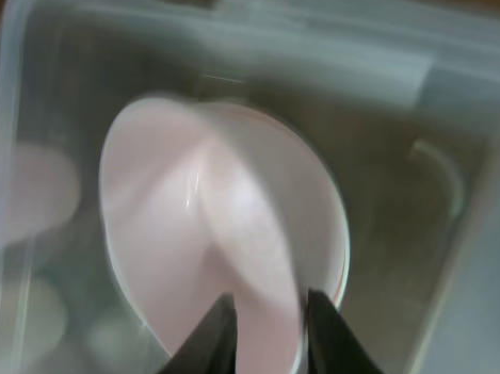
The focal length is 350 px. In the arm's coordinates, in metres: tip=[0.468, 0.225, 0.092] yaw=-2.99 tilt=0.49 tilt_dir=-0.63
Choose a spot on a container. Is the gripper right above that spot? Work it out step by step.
Container: at (442, 100)
Spot straight below the gripper: (327, 235)
Error right in the picture: about 0.051 m
Error up in the picture: about 0.068 m
Picture right, in the arm's axes = (cos(yaw), sin(yaw)) = (cos(-2.99), sin(-2.99)) = (-0.989, -0.151)
Picture up, in the arm's axes = (-sin(yaw), cos(yaw)) = (0.151, -0.989)
Move = error right * picture right + error up * picture up = 0.051 * (-0.989, -0.151) + 0.068 * (0.151, -0.989) = (-0.040, -0.075) m
New position = tip + move = (0.468, 0.225) + (-0.040, -0.075) = (0.428, 0.150) m
Length of the move = sqrt((-0.040)^2 + (-0.075)^2) = 0.085 m
Lined up (within 0.02 m)? 0.085 >= 0.02, so no
